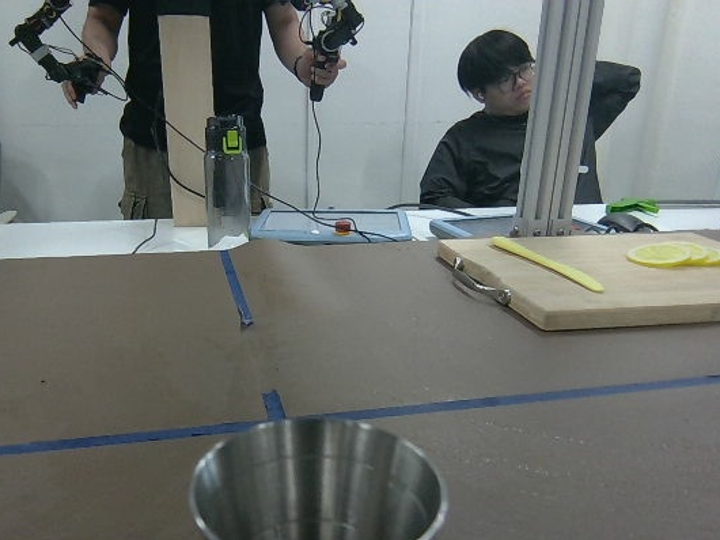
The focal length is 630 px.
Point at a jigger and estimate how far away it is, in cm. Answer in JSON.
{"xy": [319, 522], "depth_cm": 14.2}
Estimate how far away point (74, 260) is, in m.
0.687
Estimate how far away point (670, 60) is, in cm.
247.0
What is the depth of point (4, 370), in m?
0.434
